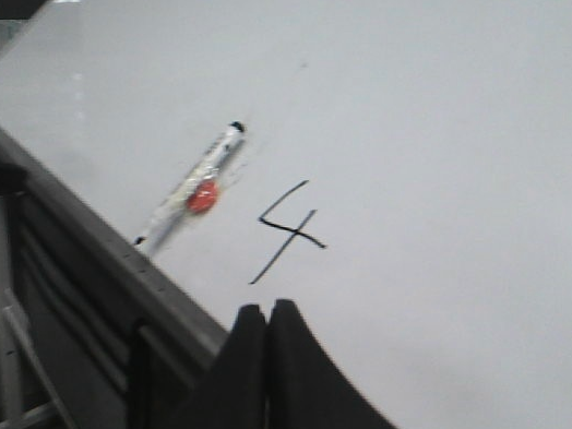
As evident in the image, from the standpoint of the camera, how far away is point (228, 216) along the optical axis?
1.400 ft

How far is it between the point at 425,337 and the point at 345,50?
25.8cm

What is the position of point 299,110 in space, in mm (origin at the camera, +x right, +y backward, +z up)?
(11, -448, 87)

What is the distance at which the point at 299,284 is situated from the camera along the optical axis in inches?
14.30

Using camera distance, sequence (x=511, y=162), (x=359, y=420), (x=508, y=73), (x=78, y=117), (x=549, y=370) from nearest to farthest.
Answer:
1. (x=359, y=420)
2. (x=549, y=370)
3. (x=511, y=162)
4. (x=508, y=73)
5. (x=78, y=117)

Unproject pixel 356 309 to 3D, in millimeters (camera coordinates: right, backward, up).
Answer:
(43, -335, -59)

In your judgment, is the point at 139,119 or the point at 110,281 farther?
the point at 139,119

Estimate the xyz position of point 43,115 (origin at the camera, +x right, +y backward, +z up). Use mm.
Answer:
(-314, -681, 128)

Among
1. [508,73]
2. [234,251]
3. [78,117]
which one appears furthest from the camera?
[78,117]

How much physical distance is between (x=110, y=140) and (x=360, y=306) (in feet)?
1.194

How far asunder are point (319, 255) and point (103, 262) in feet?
0.723

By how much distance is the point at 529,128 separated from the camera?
0.339 metres

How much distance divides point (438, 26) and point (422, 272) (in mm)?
204

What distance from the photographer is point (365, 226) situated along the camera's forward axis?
36.1 cm

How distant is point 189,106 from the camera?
53.2 centimetres

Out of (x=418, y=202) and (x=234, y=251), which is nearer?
(x=418, y=202)

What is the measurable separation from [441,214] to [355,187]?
2.63 inches

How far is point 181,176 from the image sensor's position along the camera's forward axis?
483mm

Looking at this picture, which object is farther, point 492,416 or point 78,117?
point 78,117

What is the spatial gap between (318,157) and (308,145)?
0.69 inches

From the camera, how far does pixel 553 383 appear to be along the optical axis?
0.268 m

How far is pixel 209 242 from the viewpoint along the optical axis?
16.65 inches

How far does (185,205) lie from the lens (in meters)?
0.446
